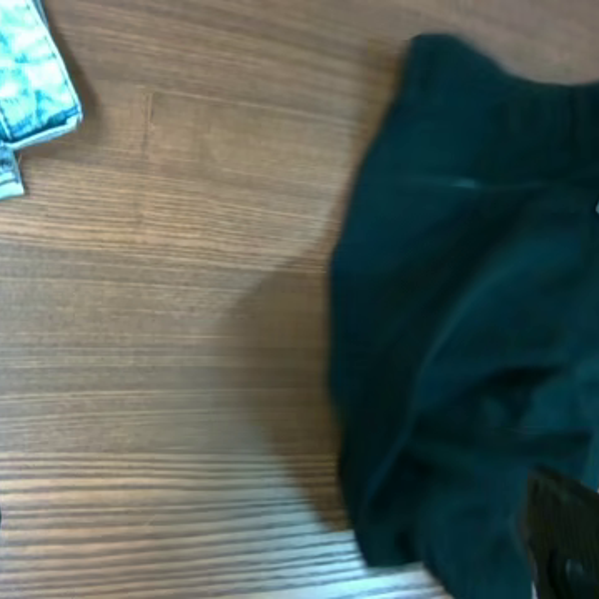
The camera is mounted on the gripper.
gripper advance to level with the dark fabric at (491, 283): 299mm
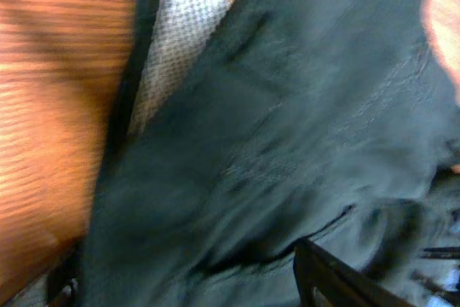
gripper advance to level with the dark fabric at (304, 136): 72mm
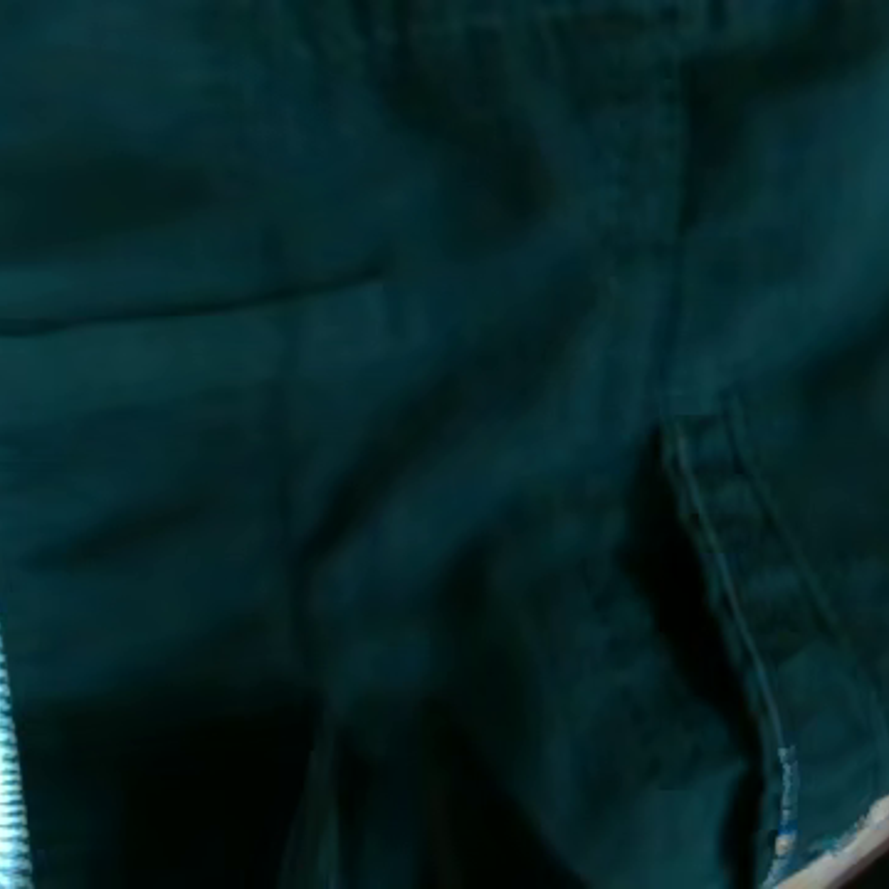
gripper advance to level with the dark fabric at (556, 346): 57mm
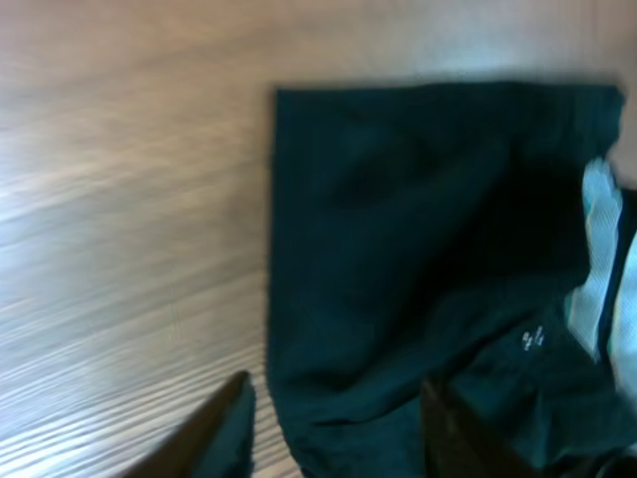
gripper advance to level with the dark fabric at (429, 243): 200mm
